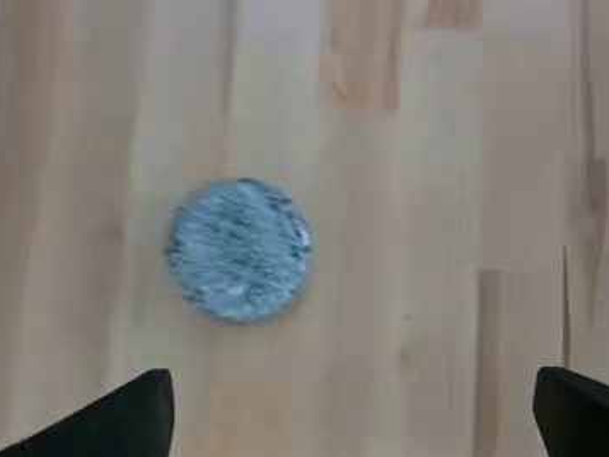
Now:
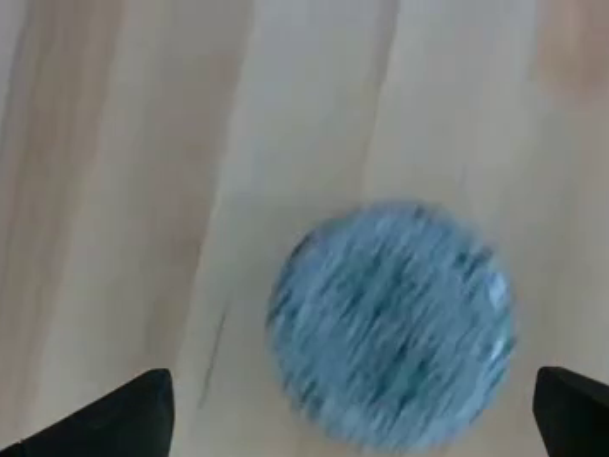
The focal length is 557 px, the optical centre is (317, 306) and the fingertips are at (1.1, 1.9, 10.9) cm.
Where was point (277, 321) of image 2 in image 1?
[169, 256]
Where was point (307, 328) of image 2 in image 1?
[188, 257]
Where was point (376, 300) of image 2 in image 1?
[226, 234]
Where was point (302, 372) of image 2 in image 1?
[189, 281]
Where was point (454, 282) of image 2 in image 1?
[271, 217]
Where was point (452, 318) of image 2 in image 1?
[273, 237]
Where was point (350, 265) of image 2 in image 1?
[209, 215]
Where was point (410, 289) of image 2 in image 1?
[246, 224]
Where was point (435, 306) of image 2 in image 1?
[262, 232]
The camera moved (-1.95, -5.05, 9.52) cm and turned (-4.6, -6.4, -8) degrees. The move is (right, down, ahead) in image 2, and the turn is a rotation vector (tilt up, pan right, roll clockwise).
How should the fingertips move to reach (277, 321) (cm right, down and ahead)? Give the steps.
In image 1: (169, 256)
Lens distortion: small
Corrected for the turn = (169, 256) rotated by (4.6, 6.4, 8) degrees = (244, 197)
Shift in y = 197 − 321 = -124 px
Pixels from centre = 197 − 306 = -109 px
Depth = (focal length × move down − pixels from centre × move ahead) ÷ shift = (557 × (-5.05) − (-109) × 9.52) ÷ (-124) = (-2812.85 − (-1037.68)) ÷ (-124) = -1775.17 ÷ (-124) = 14.3 cm
Right of the camera = (x − centre x) × depth ÷ focal length = (277 − 317) × 14.3 ÷ 557 = -1.0 cm
Down from the camera = (y − centre y) × depth ÷ focal length = (321 − 306) × 14.3 ÷ 557 = 0.4 cm
From the fingertips = (right, down, depth) − fingertips = (-1.0, 0.4, 14.3) − (1.1, 1.9, 10.9) = (-2.1, -1.5, 3.4) cm
If I closed now, would that point be between the fingertips? no
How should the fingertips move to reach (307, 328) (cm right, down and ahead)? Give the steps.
In image 1: (188, 257)
Lens distortion: small
Corrected for the turn = (188, 257) rotated by (4.6, 6.4, 8) degrees = (262, 200)
Shift in y = 200 − 328 = -128 px
Pixels from centre = 200 − 306 = -106 px
Depth = (focal length × move down − pixels from centre × move ahead) ÷ shift = (557 × (-5.05) − (-106) × 9.52) ÷ (-128) = (-2812.85 − (-1009.12)) ÷ (-128) = -1803.73 ÷ (-128) = 14.1 cm
Right of the camera = (x − centre x) × depth ÷ focal length = (307 − 317) × 14.1 ÷ 557 = -0.3 cm
Down from the camera = (y − centre y) × depth ÷ focal length = (328 − 306) × 14.1 ÷ 557 = 0.6 cm
From the fingertips = (right, down, depth) − fingertips = (-0.3, 0.6, 14.1) − (1.1, 1.9, 10.9) = (-1.4, -1.3, 3.2) cm
If I closed now, would that point be between the fingertips? no
